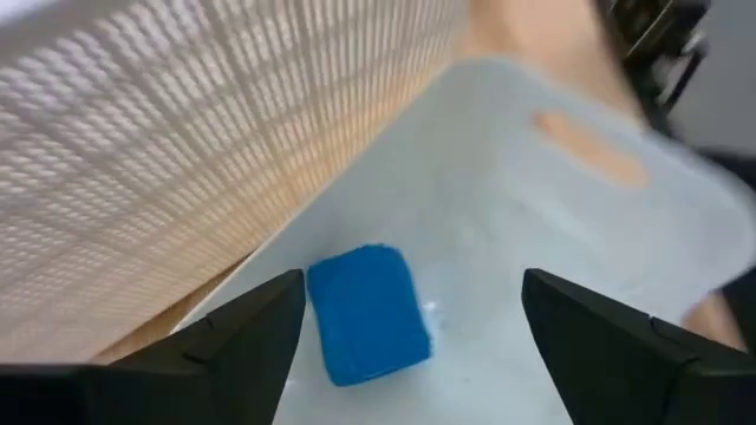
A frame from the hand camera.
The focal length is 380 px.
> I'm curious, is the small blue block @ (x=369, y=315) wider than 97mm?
no
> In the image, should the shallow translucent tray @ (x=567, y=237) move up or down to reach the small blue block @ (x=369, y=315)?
down
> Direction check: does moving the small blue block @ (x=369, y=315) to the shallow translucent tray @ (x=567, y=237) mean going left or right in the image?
right
